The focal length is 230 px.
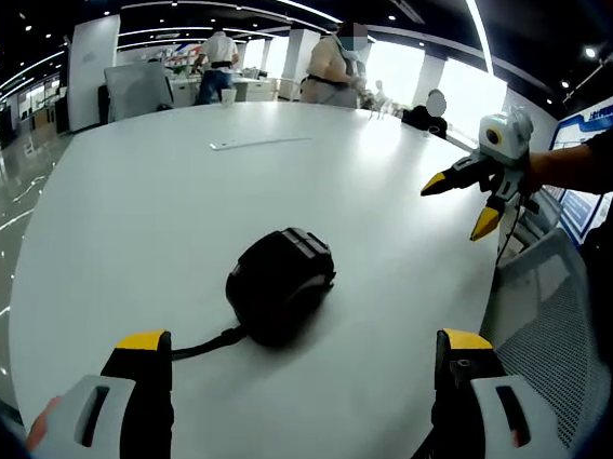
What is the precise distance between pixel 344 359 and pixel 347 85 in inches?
66.14

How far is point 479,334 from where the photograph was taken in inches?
8.52

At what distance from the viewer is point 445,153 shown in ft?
3.565

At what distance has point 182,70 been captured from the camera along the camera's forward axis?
323.5cm

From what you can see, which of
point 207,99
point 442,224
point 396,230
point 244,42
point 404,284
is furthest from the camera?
point 244,42

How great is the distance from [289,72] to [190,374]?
5.918m

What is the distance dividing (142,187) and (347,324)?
0.383 m

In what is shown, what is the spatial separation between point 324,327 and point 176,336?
0.138 meters

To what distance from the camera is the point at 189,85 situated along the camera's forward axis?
214.1cm

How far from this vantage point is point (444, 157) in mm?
1001

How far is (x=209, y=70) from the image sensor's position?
182.4cm

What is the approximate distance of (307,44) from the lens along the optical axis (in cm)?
418.1

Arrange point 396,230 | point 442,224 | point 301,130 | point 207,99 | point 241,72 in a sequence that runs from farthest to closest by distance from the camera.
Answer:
point 241,72
point 207,99
point 301,130
point 442,224
point 396,230

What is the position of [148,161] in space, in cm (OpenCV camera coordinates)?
(-34.4, -14.9, 40.1)

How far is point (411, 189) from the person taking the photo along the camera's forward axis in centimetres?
52.0

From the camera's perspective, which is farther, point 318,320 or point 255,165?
point 255,165

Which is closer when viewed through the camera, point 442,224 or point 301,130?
point 442,224

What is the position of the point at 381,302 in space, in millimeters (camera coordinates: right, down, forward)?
(83, 82, 239)

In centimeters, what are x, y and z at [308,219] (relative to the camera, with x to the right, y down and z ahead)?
(0.3, -1.4, 33.4)

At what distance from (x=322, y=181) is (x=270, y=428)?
40.7 cm

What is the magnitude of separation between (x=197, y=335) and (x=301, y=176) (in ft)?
1.135

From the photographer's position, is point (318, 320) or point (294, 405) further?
point (318, 320)

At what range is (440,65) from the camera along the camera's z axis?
309.8cm
